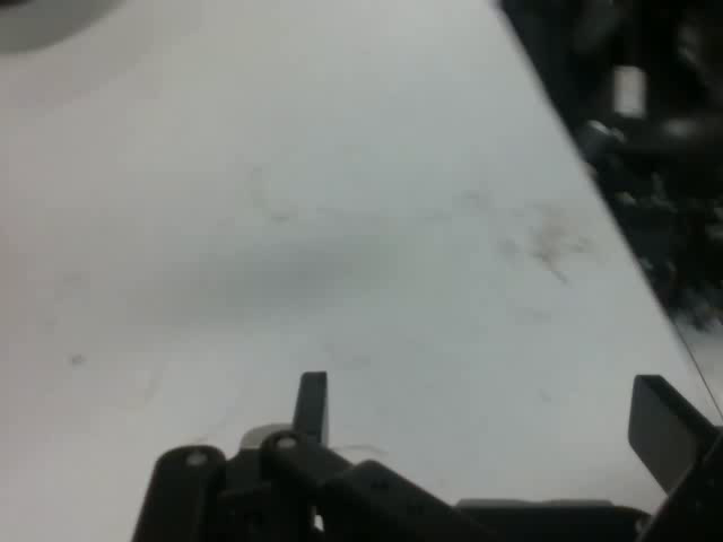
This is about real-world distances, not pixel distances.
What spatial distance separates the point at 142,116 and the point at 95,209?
54 millimetres

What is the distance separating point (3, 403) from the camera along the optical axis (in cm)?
34.1

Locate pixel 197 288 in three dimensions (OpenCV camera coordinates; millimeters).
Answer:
(-83, 9, 343)

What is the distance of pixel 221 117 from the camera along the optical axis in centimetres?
35.4

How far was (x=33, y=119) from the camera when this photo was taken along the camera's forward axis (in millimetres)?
357

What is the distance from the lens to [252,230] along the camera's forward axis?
0.344 m

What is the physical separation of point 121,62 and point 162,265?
0.109 m

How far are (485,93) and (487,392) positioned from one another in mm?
150

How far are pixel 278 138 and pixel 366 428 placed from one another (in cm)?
15.2

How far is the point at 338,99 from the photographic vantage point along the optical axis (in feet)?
1.139

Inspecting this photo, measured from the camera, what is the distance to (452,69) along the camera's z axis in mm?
352

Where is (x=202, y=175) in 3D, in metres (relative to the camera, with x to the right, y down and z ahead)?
(-0.082, -0.049, 0.353)

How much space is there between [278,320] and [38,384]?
123mm

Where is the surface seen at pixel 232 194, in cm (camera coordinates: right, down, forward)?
(-6.6, -3.8, 34.7)

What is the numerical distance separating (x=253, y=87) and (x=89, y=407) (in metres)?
0.179

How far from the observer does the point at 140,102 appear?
35.6 centimetres

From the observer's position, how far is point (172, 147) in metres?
0.354

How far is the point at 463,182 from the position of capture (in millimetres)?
342
